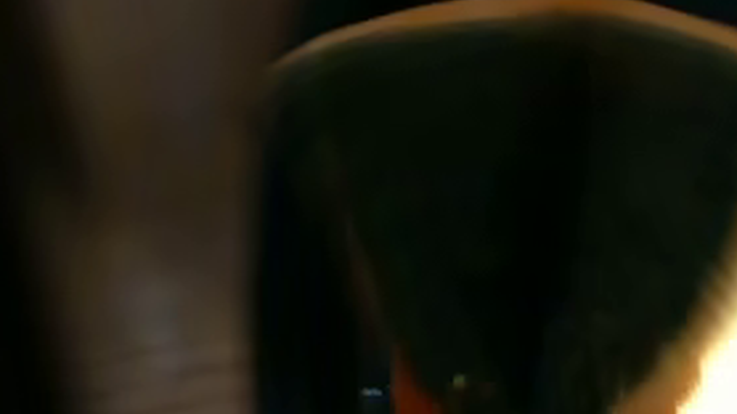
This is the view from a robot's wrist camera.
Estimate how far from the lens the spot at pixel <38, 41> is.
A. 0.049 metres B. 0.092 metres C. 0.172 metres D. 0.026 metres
C.
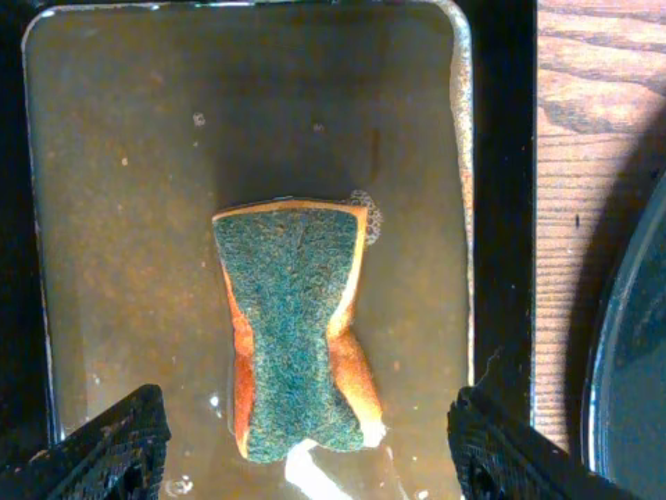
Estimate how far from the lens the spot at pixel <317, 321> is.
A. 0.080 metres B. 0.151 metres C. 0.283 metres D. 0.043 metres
B.
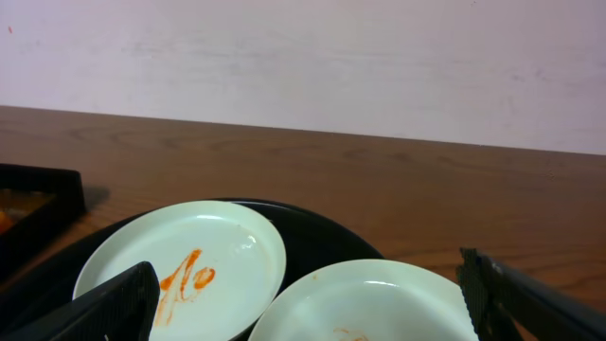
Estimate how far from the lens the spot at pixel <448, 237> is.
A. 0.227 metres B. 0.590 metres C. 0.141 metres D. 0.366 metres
D.
